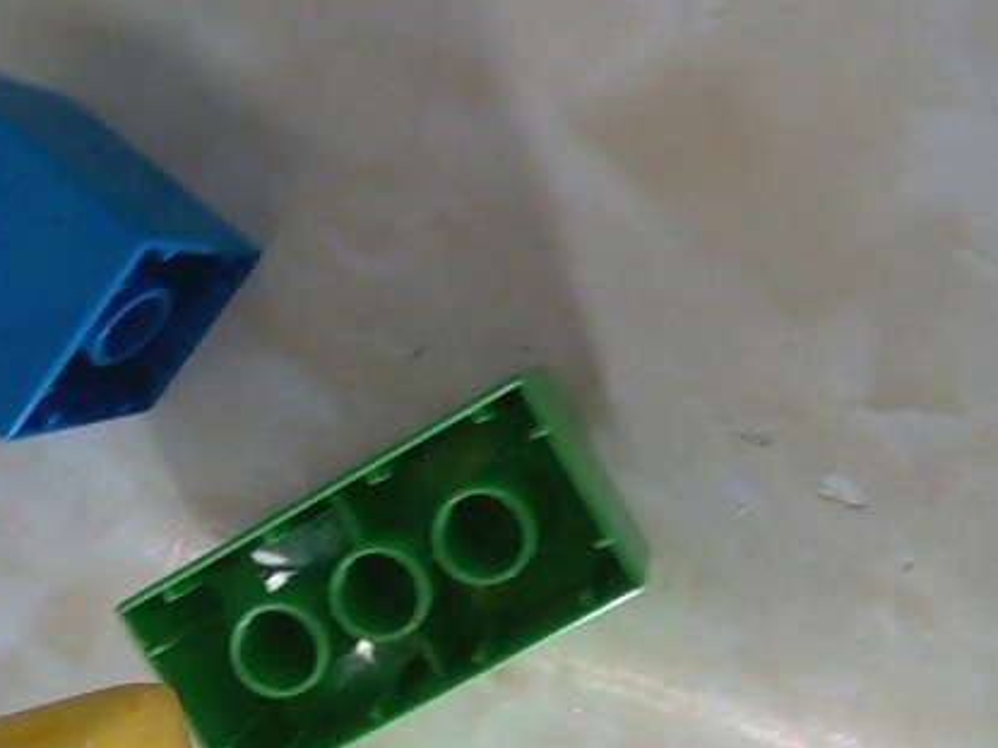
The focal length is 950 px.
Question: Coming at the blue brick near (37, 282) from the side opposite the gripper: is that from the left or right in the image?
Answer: left

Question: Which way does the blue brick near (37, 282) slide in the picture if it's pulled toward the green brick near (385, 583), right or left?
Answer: right

